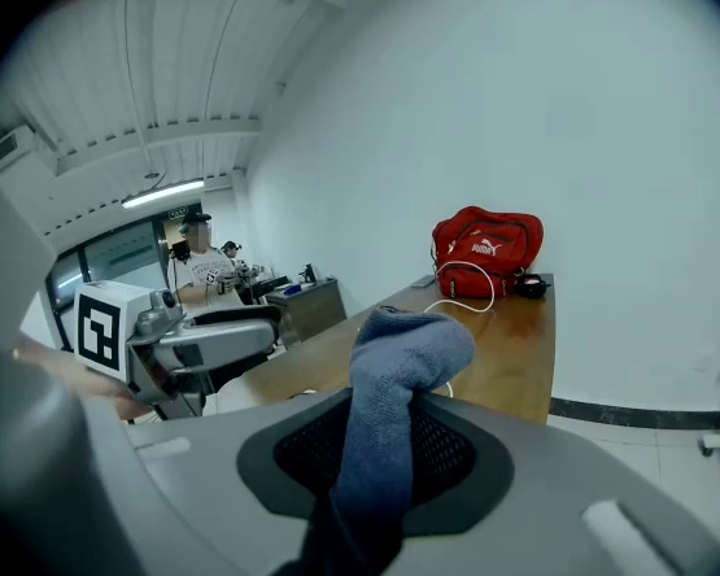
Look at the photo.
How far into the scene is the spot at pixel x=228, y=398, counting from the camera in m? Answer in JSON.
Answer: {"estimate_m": 0.38}
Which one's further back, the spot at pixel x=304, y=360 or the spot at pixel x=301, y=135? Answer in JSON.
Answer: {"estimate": "spot at pixel x=301, y=135"}
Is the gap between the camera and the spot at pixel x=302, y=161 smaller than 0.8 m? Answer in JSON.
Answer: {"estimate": false}
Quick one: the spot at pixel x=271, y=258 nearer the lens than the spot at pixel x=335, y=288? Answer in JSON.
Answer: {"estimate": false}
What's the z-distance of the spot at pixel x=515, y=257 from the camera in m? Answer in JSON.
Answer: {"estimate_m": 0.48}
